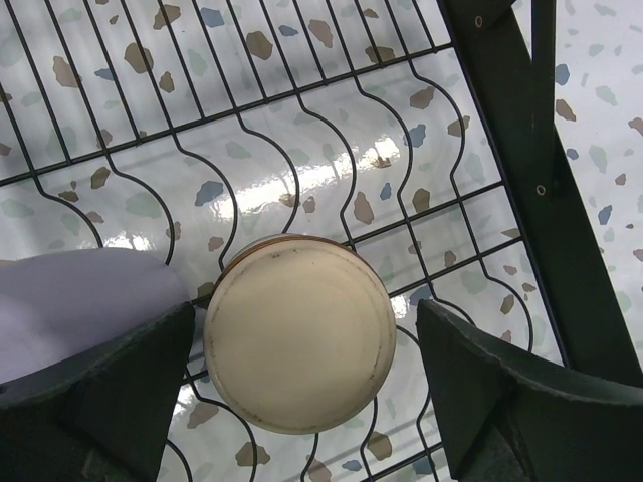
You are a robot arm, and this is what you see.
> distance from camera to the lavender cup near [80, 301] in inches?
4.4
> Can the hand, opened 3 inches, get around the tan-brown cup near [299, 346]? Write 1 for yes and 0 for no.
1
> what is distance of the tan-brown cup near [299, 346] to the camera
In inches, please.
5.0
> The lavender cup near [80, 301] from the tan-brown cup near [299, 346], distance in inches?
2.6
